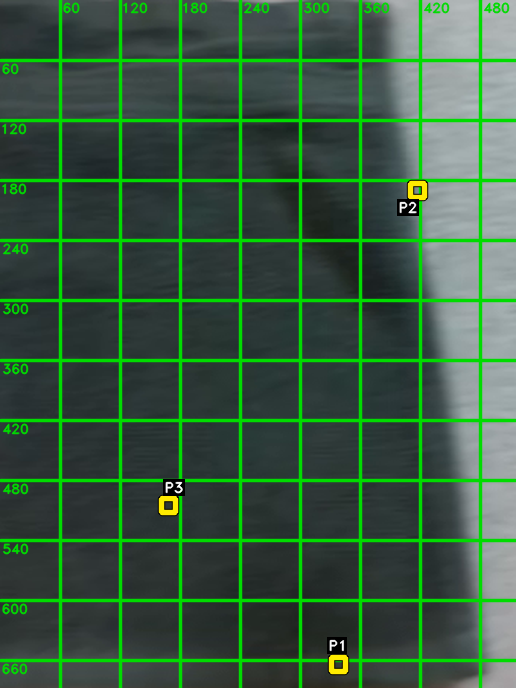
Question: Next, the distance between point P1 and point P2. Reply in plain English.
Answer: Somewhere around 0.183m.

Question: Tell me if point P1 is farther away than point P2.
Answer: No

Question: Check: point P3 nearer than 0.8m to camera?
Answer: Yes

